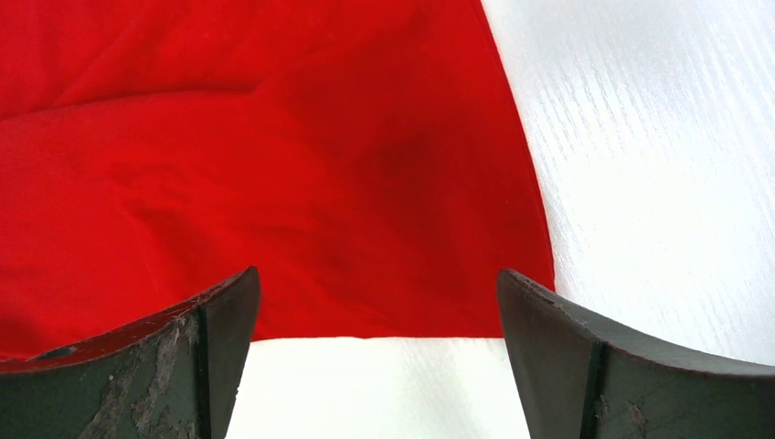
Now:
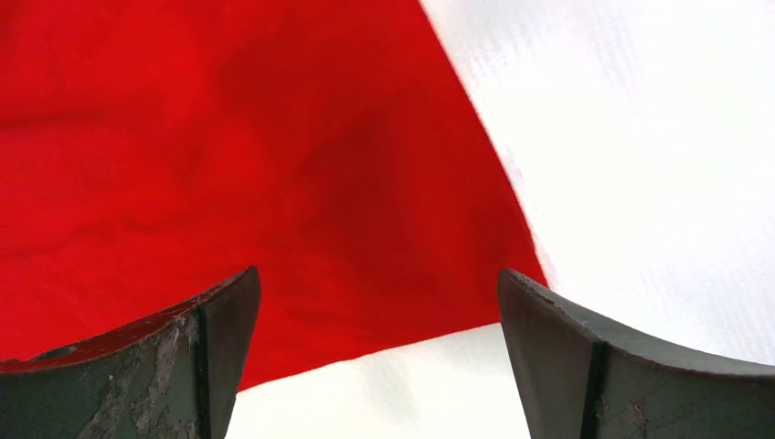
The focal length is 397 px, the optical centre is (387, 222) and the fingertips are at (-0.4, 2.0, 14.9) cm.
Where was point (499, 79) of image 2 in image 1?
[564, 106]
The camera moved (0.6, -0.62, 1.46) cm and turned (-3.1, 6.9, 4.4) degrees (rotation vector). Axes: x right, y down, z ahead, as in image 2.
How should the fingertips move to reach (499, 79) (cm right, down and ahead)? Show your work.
Same point in image 1: (564, 106)
Lens distortion: small
With the camera's turn undone = (564, 106) rotated by (3.1, -6.9, -4.4) degrees = (502, 77)
Disparity in x = 502 - 499 = 3 px, too small to triangulate
Estimated depth: about 14.7 cm
Right of the camera = (x - centre x) * depth / focal length = (499 - 387) * 14.7 / 397 = 4.1 cm
Down from the camera = (y - centre y) * depth / focal length = (79 - 222) * 14.7 / 397 = -5.3 cm
Offset = (right, down, depth) - fingertips = (4.1, -5.3, 14.7) - (-0.4, 2.0, 14.9) = (4.5, -7.3, -0.2) cm
Between the fingers? no
